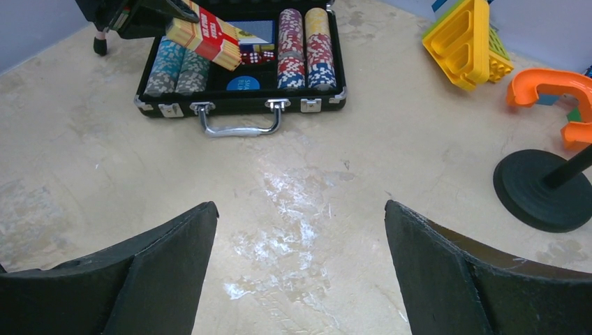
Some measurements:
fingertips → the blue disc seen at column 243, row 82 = 0.365 meters
